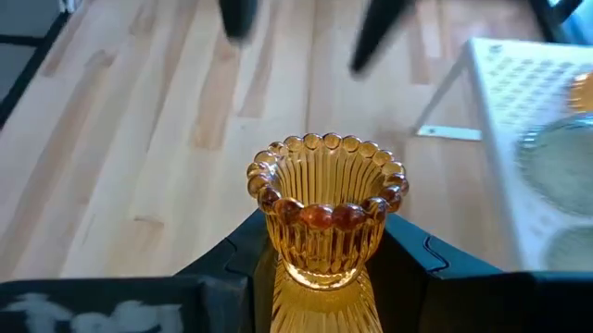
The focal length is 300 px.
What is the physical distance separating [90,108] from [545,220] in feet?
1.574

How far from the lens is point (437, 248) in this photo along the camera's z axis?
0.228 ft

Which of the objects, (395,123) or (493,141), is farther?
(395,123)

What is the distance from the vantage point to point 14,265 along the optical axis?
29.9 centimetres

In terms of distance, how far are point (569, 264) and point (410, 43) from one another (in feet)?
1.195

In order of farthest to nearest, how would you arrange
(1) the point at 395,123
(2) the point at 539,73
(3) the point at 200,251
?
(1) the point at 395,123, (3) the point at 200,251, (2) the point at 539,73

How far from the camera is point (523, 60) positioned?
0.822 ft

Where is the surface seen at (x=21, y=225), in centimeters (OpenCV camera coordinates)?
(-29.1, 6.4, 31.7)

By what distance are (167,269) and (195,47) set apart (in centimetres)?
30.9

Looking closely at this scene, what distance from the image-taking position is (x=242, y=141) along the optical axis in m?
0.370

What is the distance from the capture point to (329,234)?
0.069m

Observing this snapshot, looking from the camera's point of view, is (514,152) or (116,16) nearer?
(514,152)

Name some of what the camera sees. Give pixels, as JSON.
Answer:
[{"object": "amber glass candle holder", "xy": [325, 208]}]

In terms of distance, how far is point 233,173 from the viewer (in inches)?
13.80

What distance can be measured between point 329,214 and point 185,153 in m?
0.325

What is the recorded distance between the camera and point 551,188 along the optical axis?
0.635ft

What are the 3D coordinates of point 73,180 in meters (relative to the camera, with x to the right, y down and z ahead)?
(-0.253, 0.018, 0.341)

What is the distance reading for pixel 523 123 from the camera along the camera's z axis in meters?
0.222
